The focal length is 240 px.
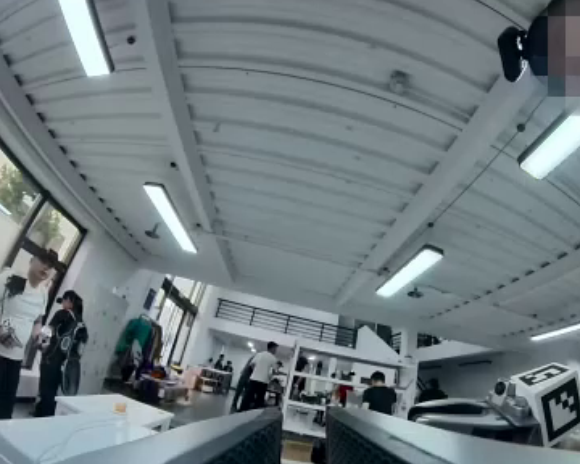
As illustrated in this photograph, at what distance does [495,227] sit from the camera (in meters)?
2.02

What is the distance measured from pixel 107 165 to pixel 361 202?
2.83 metres

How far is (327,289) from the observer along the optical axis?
4.21 meters

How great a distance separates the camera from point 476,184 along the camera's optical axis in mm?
1744

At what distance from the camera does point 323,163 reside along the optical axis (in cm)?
203.0

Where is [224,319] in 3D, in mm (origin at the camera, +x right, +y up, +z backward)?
(-1386, -1784, -4784)

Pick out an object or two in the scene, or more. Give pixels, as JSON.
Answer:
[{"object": "microwave", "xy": [50, 450]}]

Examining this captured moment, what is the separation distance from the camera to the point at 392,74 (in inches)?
52.37

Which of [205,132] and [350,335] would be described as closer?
[205,132]

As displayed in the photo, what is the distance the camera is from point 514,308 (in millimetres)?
2949

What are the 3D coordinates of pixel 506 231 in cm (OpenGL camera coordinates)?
(216.6, 12.1, -199.0)

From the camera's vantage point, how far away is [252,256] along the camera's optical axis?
3.77 metres

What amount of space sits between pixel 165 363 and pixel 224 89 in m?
4.92

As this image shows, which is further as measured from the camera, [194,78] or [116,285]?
[116,285]

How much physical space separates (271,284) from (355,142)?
124.71 inches

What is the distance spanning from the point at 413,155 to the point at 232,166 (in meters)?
1.52

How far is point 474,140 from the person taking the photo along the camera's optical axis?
4.290ft

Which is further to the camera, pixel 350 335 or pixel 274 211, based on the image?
pixel 350 335
